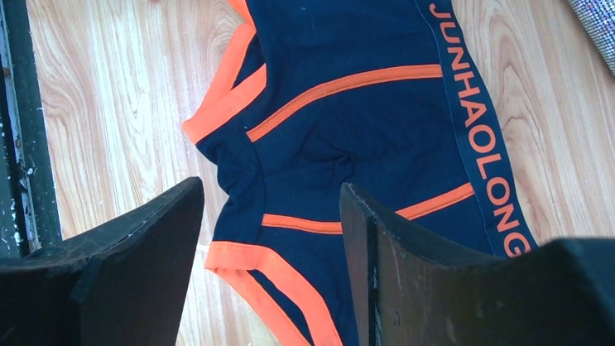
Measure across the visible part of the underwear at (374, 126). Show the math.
True span ≈ 20.5 cm
Endpoints: (218, 174), (486, 93)
Apparent span = √((486 − 218)² + (174 − 93)²) = 280 px
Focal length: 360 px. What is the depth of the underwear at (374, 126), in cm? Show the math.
Depth = focal length × true span ÷ apparent span = 360 × 20.5 ÷ 280 = 26.4 cm
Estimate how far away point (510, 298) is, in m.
0.042
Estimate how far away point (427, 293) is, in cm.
5.8
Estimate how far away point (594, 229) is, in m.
0.255
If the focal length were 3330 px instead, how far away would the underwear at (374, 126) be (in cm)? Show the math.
Depth = focal length × true span ÷ apparent span = 3330 × 20.5 ÷ 280 = 243.8 cm
